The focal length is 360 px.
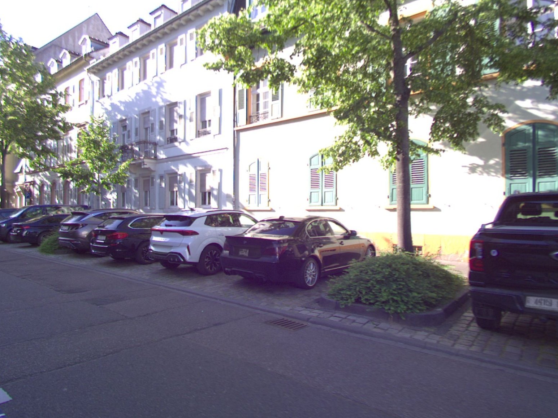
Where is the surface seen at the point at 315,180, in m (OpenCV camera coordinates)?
(1.37, -1.06, 13.83)

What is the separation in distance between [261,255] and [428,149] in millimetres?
4329

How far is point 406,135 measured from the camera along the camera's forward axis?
7.05 m

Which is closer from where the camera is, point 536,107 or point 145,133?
point 536,107

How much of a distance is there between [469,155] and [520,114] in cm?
153

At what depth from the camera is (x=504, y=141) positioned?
10.3 metres

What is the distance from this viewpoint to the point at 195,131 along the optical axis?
18.2 meters

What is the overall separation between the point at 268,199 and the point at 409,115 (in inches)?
346

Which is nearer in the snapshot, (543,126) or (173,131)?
(543,126)

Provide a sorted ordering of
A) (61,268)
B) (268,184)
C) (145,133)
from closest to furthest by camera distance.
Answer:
(61,268) < (268,184) < (145,133)

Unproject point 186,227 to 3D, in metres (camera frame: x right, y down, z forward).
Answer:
(-2.17, 0.42, 8.28)

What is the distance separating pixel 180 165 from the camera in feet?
62.0

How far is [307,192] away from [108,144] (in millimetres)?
8781

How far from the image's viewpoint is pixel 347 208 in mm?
13062

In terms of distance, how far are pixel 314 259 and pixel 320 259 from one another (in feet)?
0.53

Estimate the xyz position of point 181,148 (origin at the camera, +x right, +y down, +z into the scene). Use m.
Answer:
(-5.16, -3.10, 18.77)

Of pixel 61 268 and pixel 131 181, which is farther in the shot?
pixel 131 181

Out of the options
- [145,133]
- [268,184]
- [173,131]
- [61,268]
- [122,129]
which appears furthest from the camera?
[122,129]

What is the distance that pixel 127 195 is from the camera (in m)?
22.1

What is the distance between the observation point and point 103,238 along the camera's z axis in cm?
989

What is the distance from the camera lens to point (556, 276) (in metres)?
3.73

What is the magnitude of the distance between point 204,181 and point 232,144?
263cm

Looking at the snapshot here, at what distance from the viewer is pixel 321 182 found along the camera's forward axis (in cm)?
1371
